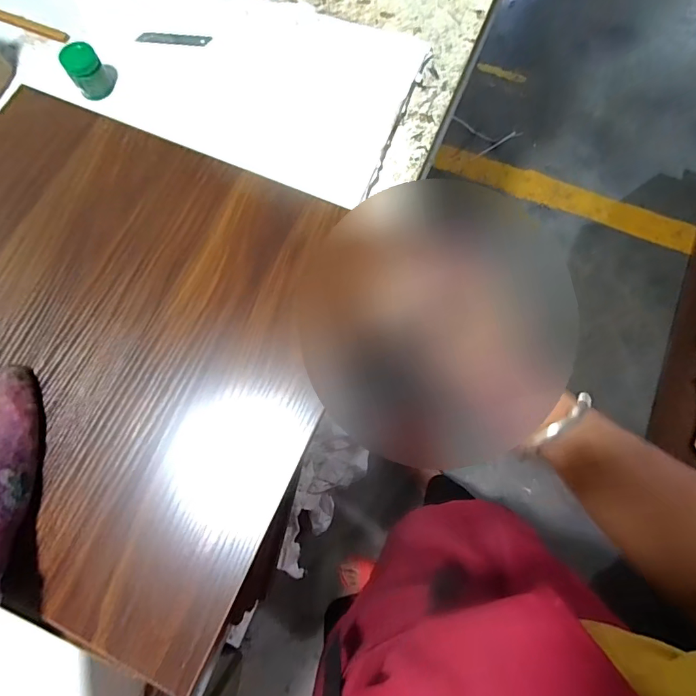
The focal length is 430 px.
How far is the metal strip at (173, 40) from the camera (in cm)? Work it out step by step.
Edge pixels: (137, 37), (210, 42)
Physical span ≈ 9.2 cm
Apparent span = √((210 - 137)² + (42 - 37)²) = 73 px
Depth = focal length · physical span / apparent span = 430 · 9.2 / 73 = 54.2 cm
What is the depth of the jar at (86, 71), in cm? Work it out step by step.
Edge pixels: (64, 46), (108, 96)
Physical span ≈ 7.8 cm
Apparent span = √((108 - 64)² + (96 - 46)²) = 67 px
Depth = focal length · physical span / apparent span = 430 · 7.8 / 67 = 50.1 cm
